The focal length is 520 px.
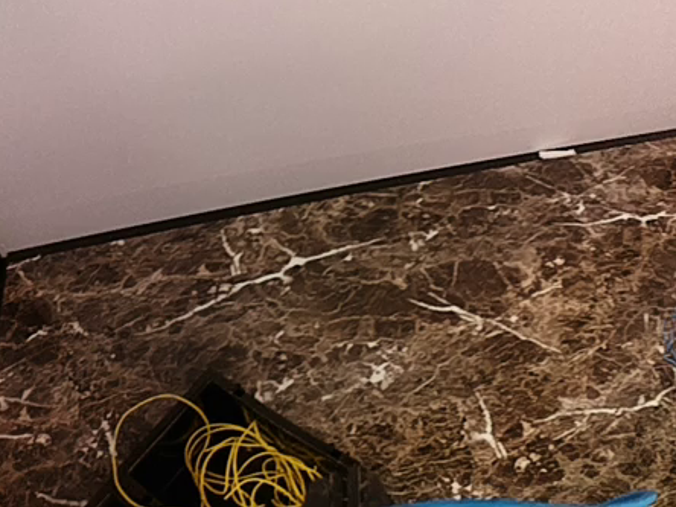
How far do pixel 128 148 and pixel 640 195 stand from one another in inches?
26.83

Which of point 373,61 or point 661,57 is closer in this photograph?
point 373,61

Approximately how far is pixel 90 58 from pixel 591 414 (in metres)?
0.606

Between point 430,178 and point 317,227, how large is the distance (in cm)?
17.0

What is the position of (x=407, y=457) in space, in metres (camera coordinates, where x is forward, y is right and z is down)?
(0.441, 0.062, 0.182)

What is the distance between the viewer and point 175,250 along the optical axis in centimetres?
58.4

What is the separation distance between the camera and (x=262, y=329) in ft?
1.717

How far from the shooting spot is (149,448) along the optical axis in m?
0.364

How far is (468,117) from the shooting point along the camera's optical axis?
25.83 inches

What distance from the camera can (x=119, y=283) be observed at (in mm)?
552

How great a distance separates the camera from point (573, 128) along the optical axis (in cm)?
73.2

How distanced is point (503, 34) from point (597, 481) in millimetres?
502

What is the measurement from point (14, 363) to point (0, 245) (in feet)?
0.612

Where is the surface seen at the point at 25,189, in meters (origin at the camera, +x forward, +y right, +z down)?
(0.534, -0.367, -0.070)

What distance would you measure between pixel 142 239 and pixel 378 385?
1.058ft

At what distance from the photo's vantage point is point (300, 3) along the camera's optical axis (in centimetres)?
47.5

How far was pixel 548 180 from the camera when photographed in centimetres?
67.6

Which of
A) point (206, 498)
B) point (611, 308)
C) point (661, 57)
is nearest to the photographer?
point (206, 498)

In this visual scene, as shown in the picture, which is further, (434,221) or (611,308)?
(434,221)

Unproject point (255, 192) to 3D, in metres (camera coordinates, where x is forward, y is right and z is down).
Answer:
(0.648, -0.104, -0.076)

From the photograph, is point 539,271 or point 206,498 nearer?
point 206,498

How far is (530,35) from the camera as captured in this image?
57.9cm

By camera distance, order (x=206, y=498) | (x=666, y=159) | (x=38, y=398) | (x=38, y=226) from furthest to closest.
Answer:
(x=666, y=159) > (x=38, y=226) > (x=38, y=398) > (x=206, y=498)
